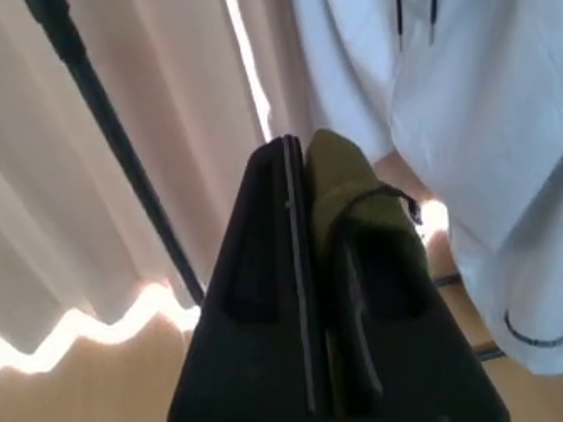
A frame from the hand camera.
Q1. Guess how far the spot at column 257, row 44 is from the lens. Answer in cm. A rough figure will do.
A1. 67 cm

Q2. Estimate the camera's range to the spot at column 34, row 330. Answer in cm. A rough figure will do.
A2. 105 cm

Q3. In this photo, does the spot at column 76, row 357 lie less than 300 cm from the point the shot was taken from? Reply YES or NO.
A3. YES

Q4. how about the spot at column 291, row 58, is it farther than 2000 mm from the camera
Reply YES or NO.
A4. NO

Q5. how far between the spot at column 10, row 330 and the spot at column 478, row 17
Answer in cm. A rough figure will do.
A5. 97 cm

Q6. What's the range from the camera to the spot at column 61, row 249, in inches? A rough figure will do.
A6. 34 in

